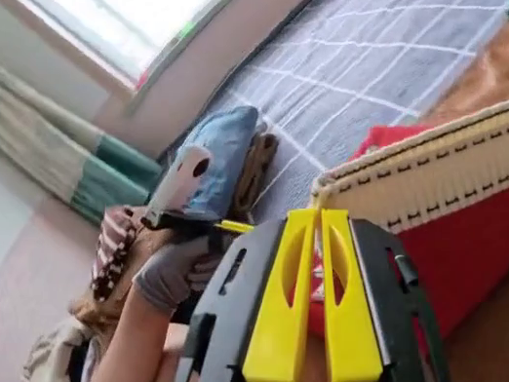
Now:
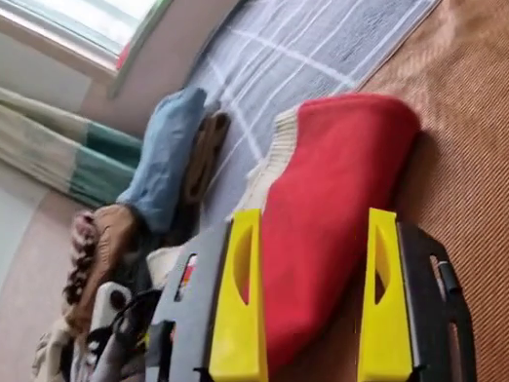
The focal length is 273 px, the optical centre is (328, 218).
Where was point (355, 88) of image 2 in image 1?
[419, 117]
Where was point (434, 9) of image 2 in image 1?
[476, 62]
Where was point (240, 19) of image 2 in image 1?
[264, 59]
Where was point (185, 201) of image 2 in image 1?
[235, 208]
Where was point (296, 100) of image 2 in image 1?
[359, 125]
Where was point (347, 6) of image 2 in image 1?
[392, 54]
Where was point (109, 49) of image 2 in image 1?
[129, 68]
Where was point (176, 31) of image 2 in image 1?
[199, 62]
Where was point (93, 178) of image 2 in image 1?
[97, 191]
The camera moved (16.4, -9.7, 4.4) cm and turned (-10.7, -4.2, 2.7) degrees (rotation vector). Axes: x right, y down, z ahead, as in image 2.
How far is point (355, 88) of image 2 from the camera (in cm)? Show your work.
In image 1: (419, 117)
Lens distortion: too large to triangulate
Estimated depth ≈ 41.1 cm
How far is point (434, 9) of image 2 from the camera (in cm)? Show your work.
In image 1: (476, 62)
Lens distortion: too large to triangulate
Estimated depth ≈ 35.2 cm
